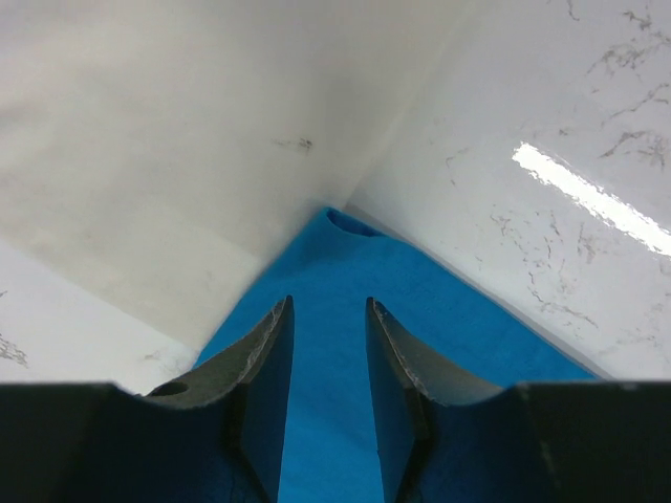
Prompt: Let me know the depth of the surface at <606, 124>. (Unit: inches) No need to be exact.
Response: 6 inches

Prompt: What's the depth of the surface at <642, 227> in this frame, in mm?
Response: 153 millimetres

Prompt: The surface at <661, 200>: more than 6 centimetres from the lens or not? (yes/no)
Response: yes

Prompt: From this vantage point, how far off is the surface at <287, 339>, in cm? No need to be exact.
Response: 13 centimetres

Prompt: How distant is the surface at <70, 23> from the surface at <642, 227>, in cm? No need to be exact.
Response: 24 centimetres

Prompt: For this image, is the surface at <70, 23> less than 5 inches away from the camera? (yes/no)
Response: no

